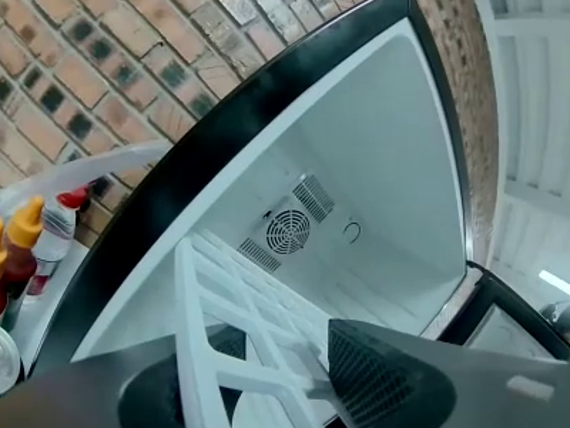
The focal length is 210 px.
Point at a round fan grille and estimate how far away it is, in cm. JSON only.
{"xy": [288, 230], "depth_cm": 35.8}
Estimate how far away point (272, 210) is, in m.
0.340
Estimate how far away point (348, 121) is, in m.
0.229
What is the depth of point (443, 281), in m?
0.308
